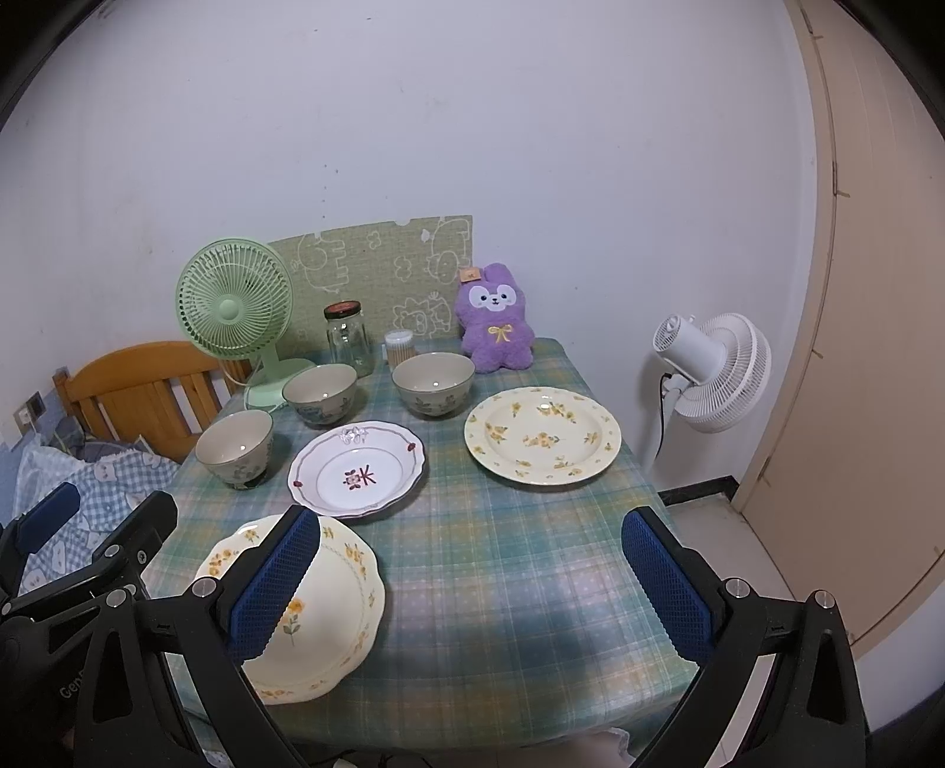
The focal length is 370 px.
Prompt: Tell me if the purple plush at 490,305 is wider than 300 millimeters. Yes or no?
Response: no

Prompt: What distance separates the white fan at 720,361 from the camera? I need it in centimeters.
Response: about 64.0 centimeters

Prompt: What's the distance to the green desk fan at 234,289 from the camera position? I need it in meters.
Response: about 0.463 meters

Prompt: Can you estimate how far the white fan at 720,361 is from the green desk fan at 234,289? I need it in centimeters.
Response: about 92.3 centimeters

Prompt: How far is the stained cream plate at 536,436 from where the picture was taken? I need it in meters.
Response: about 0.498 meters

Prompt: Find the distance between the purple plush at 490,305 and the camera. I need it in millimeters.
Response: about 657 millimeters

